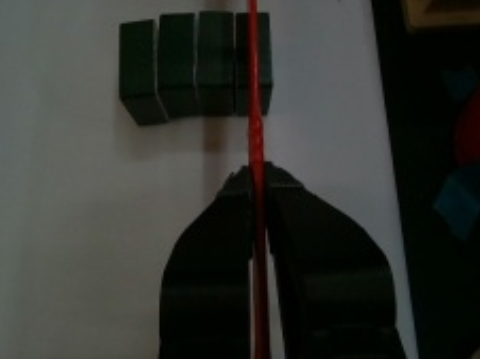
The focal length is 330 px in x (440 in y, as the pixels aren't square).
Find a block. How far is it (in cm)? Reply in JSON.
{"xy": [139, 94], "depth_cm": 18.7}
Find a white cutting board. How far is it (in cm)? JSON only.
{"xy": [77, 211], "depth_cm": 20.9}
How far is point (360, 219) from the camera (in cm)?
21.0
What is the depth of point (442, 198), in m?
0.21
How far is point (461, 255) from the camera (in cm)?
20.5
